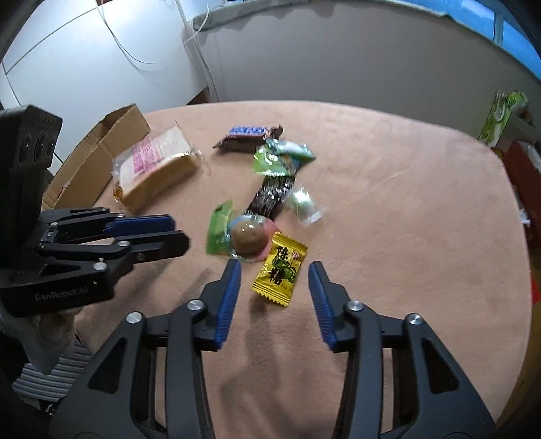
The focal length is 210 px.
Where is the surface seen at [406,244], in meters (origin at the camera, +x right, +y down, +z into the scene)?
(0.107, 0.023, 0.140)

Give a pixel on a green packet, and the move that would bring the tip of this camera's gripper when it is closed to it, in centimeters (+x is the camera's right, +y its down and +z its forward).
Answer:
(219,226), offset (-4.5, -2.7, 4.1)

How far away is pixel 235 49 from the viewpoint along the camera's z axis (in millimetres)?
553

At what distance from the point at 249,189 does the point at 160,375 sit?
191 mm

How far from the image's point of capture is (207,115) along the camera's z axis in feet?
0.974

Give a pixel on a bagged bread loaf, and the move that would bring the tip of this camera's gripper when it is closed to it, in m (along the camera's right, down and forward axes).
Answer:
(158, 168), offset (-0.126, -0.087, 0.072)

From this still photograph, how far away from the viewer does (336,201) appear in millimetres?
174

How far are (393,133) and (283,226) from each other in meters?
0.179

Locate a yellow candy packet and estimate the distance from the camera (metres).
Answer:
(279, 270), 0.139 metres

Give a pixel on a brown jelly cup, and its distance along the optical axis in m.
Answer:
(249, 238), 0.157 m

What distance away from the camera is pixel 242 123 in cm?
26.3

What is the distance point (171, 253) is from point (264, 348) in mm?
91

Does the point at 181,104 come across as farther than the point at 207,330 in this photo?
Yes

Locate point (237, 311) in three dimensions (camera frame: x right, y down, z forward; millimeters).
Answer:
(-25, 70, 138)

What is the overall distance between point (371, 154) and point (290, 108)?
5.30 inches

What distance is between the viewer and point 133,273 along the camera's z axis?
169 mm

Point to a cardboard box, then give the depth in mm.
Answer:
[98, 152], 228 mm

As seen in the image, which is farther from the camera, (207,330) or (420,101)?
(420,101)

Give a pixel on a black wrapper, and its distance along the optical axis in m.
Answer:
(270,195), 0.177 m

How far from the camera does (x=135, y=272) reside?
169 mm

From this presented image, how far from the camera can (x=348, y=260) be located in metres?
0.144

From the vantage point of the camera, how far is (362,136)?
0.212 m

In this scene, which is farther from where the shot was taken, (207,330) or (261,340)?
(261,340)
